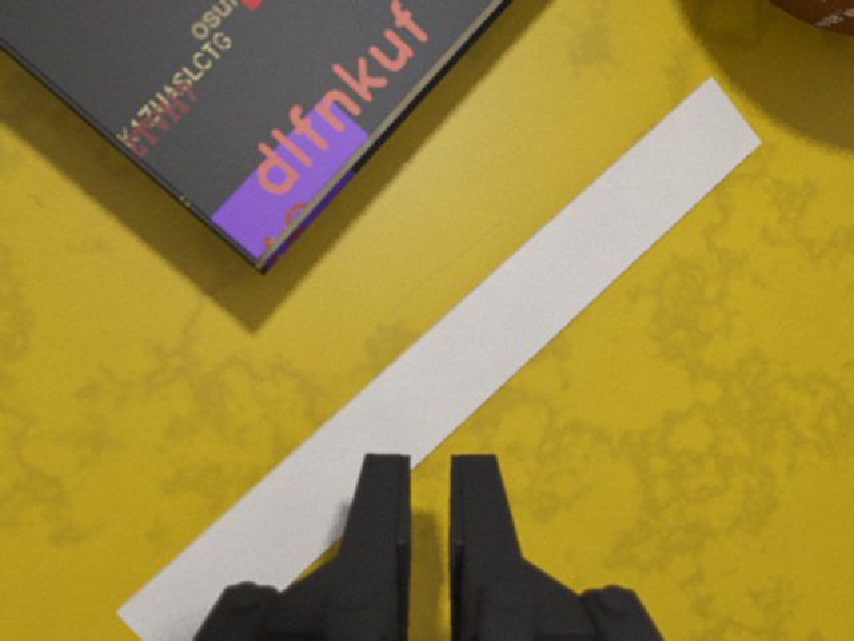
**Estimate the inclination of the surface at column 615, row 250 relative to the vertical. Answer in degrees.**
approx. 90°

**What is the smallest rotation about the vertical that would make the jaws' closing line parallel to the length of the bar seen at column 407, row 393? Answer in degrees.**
approx. 42°

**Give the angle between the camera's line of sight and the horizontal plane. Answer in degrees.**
approx. 80°

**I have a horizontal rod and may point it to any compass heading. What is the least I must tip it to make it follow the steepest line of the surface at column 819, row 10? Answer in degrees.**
approx. 75°

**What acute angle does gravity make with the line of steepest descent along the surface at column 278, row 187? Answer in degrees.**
approx. 90°

